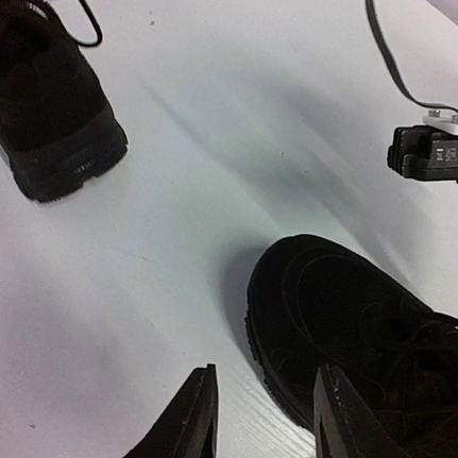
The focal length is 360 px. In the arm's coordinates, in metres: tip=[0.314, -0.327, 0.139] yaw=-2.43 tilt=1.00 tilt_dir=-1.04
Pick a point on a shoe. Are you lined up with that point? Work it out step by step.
Shoe: at (19, 65)
Going straight down, the gripper lands at: (214, 383)
Gap right in the picture ≈ -0.134 m
Gap up in the picture ≈ 0.135 m
Picture right, in the arm's axes = (cos(yaw), sin(yaw)) = (cos(-2.43), sin(-2.43)) = (-0.757, -0.653)
Picture up, in the arm's axes = (-sin(yaw), cos(yaw)) = (0.653, -0.757)
Move = gap right × picture right + gap up × picture up = -0.134 × (-0.757, -0.653) + 0.135 × (0.653, -0.757) = (0.190, -0.015) m
New position = tip + move = (0.314, -0.327) + (0.190, -0.015) = (0.504, -0.342) m
Length of the move = √(0.190² + (-0.015)²) = 0.191 m
Lined up (within 0.02 m)? 0.191 ≥ 0.02, so no
